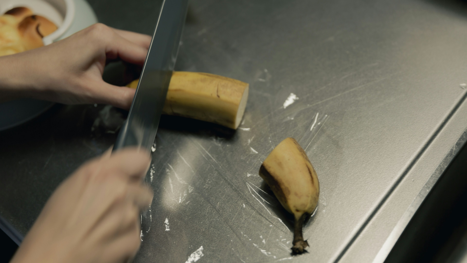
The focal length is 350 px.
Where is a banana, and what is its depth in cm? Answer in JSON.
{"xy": [205, 97], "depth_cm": 28.0}
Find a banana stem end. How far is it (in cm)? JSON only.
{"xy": [299, 236], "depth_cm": 24.9}
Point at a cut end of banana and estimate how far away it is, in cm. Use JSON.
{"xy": [241, 107], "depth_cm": 29.5}
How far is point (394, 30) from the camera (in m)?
0.345
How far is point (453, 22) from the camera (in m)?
0.341
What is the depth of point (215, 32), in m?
0.364
